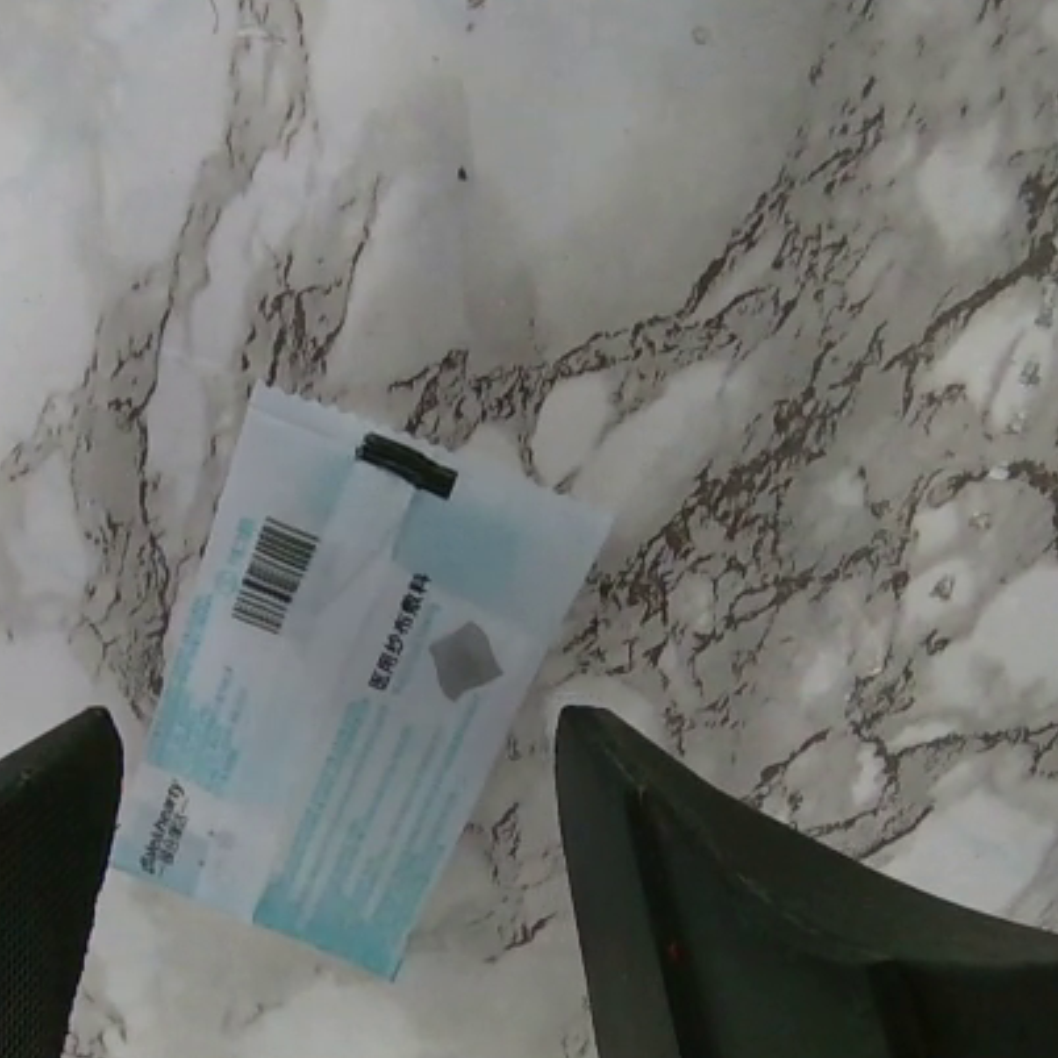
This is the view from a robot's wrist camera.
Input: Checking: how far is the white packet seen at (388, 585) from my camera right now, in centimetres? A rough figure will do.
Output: approximately 17cm
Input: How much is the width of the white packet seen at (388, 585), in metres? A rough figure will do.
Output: approximately 0.06m
